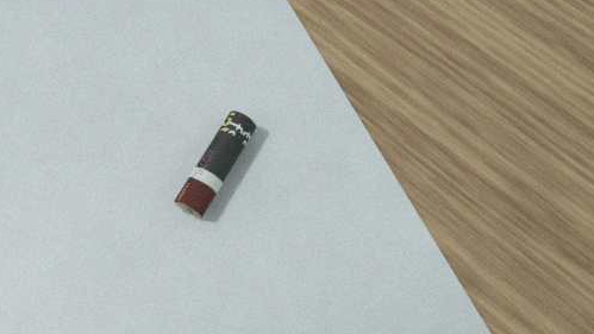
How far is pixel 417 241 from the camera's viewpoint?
25.5 centimetres

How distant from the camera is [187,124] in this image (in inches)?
11.13

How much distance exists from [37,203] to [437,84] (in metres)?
0.198

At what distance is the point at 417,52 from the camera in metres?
0.296

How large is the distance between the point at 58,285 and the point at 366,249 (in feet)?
0.440

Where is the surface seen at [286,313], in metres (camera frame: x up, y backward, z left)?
(-0.062, -0.246, 0.005)

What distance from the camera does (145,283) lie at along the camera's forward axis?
0.830ft

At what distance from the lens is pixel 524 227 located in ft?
0.846

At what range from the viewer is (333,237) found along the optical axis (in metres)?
0.258

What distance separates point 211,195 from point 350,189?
6.3cm

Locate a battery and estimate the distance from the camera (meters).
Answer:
(216, 164), 0.258 meters

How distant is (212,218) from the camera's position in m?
0.263

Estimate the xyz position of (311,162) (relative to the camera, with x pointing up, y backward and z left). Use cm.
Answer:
(0.2, -27.2, -0.7)

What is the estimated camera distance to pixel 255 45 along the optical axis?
299 mm
